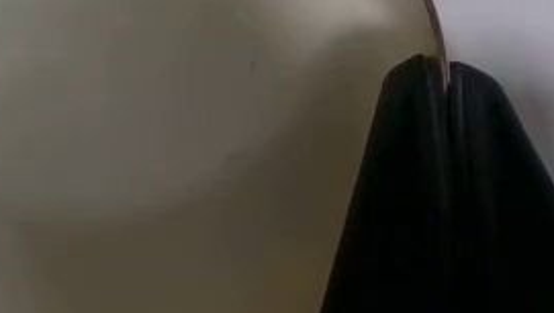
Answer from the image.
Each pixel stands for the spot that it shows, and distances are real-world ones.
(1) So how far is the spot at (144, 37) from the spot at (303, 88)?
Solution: 0.043 m
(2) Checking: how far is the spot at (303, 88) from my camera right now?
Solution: 0.161 m
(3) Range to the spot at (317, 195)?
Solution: 0.160 m
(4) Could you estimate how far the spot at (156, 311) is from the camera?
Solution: 0.170 m
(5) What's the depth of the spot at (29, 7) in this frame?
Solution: 0.176 m
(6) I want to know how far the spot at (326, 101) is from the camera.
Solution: 0.158 m
